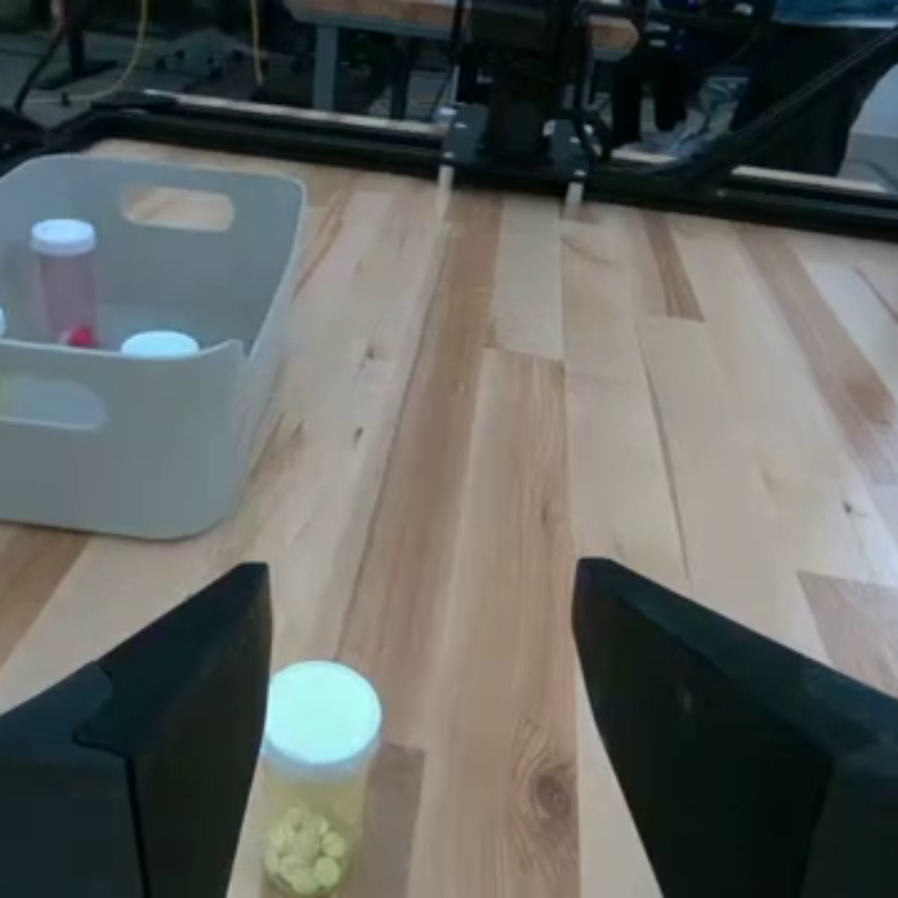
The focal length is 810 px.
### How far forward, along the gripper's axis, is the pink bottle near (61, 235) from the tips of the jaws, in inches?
11.1 in.

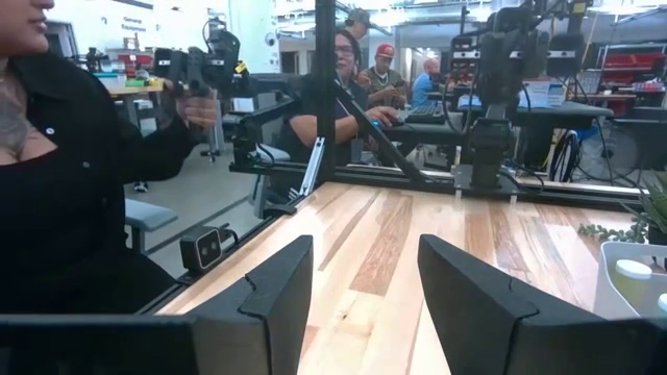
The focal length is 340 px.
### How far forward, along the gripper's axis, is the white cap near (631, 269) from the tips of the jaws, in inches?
7.0 in.

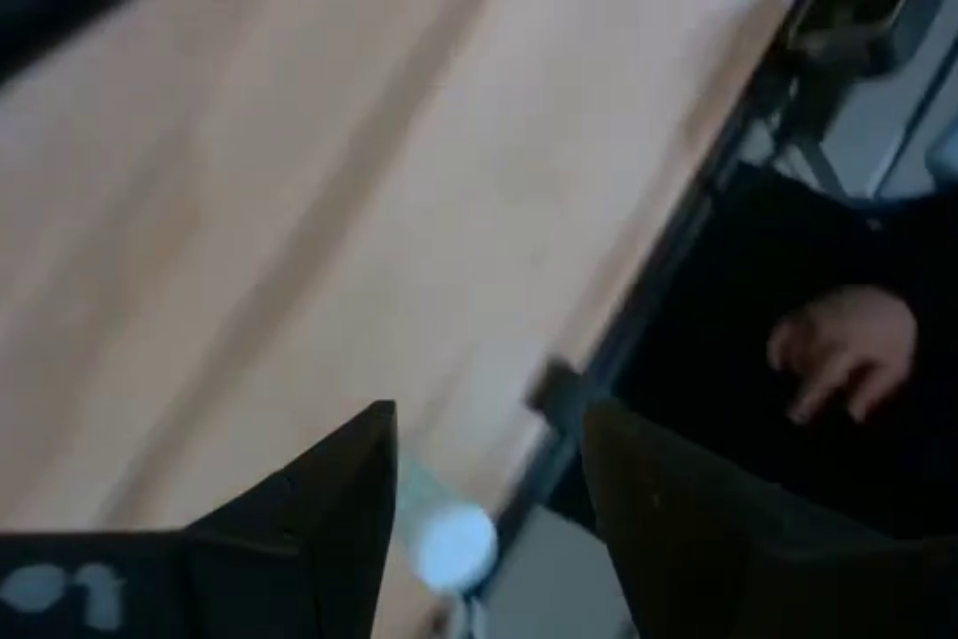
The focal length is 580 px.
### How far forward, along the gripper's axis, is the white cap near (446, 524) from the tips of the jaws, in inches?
2.0 in.

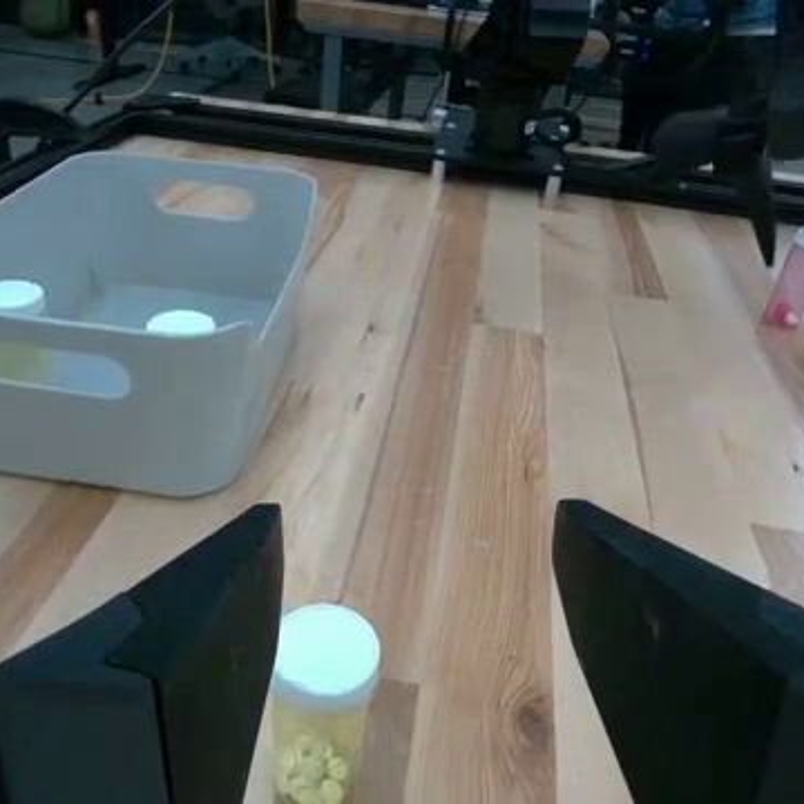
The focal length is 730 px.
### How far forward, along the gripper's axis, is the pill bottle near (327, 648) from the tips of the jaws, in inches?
2.2 in.

